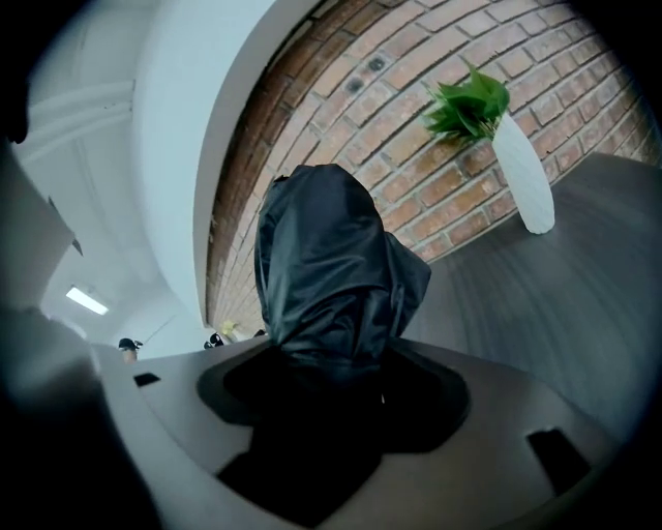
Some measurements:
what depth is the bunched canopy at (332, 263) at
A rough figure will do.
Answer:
6 centimetres.
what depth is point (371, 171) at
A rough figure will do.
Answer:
33 centimetres.
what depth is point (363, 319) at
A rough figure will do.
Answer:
6 centimetres.
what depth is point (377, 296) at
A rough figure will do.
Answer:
6 centimetres.
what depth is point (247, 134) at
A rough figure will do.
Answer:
39 centimetres.
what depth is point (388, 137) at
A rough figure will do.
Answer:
28 centimetres.
